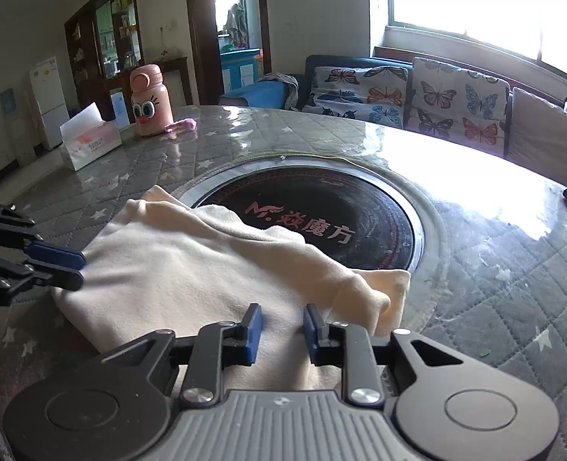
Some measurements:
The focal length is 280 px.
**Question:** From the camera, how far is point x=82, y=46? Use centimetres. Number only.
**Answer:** 289.2

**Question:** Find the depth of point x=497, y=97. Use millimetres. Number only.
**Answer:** 1130

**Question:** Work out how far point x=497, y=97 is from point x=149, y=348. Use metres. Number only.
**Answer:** 1.811

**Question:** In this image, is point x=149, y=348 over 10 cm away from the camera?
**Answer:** nope

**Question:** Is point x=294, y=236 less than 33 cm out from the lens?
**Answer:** yep

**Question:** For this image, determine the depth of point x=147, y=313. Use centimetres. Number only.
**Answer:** 14.9

